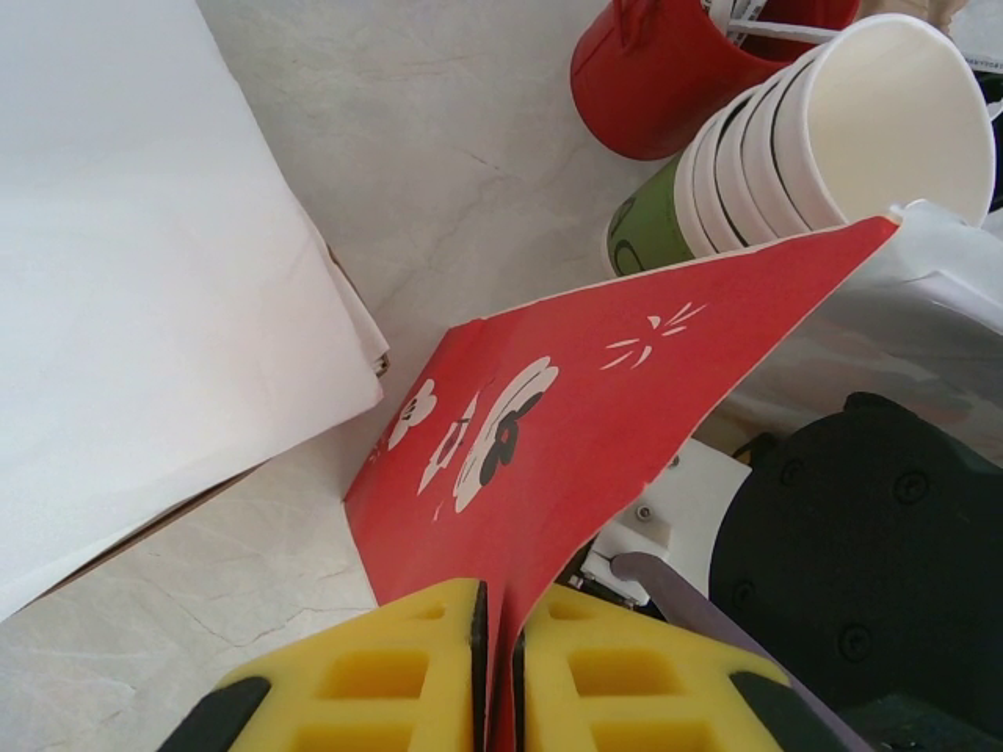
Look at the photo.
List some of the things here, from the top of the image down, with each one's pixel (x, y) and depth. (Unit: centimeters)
red mug: [646, 75]; 30.4 cm
paper cup: [889, 112]; 24.2 cm
paper cup: [768, 191]; 22.0 cm
paper cup: [713, 218]; 25.1 cm
paper cup: [646, 232]; 30.6 cm
white paper stack: [174, 320]; 24.1 cm

